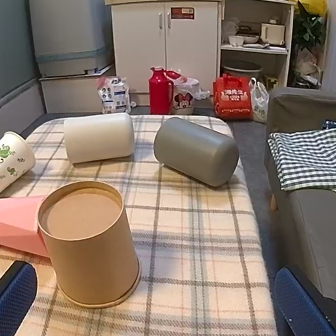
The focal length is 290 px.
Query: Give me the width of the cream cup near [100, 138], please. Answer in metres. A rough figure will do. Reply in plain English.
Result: Maybe 0.07 m.
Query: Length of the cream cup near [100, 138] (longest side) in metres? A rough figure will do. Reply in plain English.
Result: That's around 0.11 m.
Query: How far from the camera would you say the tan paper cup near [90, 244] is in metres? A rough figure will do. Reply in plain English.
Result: 0.20 m, roughly.
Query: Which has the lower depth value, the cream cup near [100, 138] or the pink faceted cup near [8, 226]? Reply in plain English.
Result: The pink faceted cup is closer.
